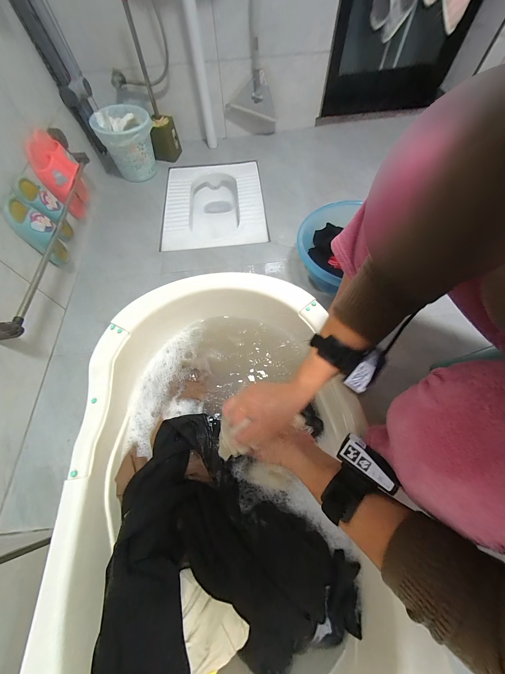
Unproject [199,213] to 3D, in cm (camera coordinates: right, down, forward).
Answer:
(-26.5, -61.5, 118.0)

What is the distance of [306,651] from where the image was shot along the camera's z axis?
363 millimetres

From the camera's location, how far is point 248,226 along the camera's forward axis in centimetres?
98.0

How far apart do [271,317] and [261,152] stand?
42.21 inches

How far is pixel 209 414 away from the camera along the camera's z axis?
0.514 meters

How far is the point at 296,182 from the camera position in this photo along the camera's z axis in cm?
111.2

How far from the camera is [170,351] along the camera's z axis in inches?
23.56

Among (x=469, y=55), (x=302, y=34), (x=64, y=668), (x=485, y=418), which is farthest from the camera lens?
(x=469, y=55)

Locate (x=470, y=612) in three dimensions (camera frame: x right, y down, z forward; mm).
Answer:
(170, 215, 185)

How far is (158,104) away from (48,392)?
1.349 metres

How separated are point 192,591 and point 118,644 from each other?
0.368 ft

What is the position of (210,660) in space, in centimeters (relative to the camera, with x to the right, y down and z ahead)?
(-5.9, 45.4, 33.2)

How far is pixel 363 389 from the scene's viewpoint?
0.319 metres

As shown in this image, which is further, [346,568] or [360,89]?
[360,89]

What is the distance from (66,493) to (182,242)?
86.5 cm

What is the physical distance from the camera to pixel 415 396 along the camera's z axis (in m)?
0.245

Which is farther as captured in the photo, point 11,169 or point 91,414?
point 11,169

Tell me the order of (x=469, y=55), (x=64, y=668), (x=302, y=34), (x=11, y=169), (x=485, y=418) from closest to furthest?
(x=485, y=418)
(x=64, y=668)
(x=11, y=169)
(x=302, y=34)
(x=469, y=55)

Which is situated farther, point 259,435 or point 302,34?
point 302,34

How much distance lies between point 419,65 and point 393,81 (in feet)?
0.410

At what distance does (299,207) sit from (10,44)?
1024 millimetres

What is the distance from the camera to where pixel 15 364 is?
596 mm

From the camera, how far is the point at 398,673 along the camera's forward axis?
290 mm
